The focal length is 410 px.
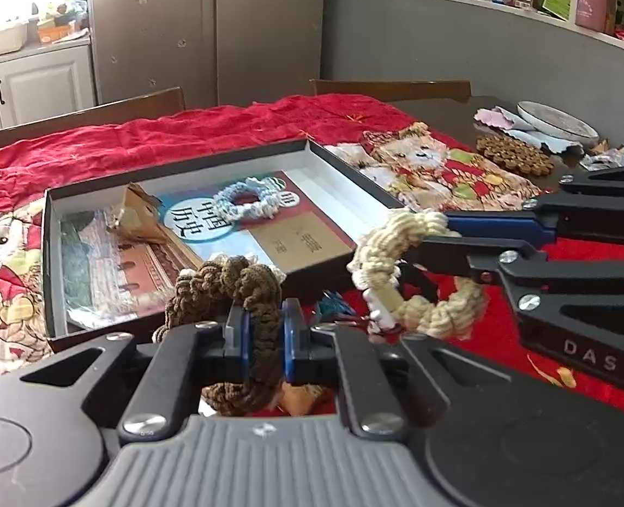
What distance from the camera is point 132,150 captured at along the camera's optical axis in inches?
19.77

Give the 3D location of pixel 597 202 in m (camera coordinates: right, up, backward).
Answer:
(0.125, 0.018, -0.144)

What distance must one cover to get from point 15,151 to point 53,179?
0.130 meters

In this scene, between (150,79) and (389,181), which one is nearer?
(389,181)

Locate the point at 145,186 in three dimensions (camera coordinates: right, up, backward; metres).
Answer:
(-0.178, 0.071, -0.407)

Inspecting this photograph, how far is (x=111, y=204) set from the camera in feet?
1.287

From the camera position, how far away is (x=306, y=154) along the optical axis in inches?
19.52

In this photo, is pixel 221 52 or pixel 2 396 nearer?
pixel 2 396

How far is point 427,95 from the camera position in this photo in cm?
98.0

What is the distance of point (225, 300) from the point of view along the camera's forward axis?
0.151 meters

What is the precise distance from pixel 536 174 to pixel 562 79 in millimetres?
462

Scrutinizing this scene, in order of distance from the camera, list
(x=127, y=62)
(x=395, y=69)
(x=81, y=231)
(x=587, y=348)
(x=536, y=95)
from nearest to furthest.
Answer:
(x=587, y=348) < (x=81, y=231) < (x=536, y=95) < (x=127, y=62) < (x=395, y=69)

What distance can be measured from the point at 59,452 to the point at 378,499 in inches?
1.89

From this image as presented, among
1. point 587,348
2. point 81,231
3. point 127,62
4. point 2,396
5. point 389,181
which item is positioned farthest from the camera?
point 127,62

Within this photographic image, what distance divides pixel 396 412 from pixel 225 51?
1.534m

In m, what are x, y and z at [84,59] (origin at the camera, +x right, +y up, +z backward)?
(-0.947, 0.803, -1.366)

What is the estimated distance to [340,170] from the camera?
0.455 metres

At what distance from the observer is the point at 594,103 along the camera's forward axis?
0.765 meters

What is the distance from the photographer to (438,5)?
1.081 meters

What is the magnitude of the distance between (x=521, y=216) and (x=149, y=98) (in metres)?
0.738

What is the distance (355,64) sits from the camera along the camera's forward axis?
150.5 centimetres

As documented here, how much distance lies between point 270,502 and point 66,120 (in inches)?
32.77

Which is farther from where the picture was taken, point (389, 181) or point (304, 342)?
point (389, 181)
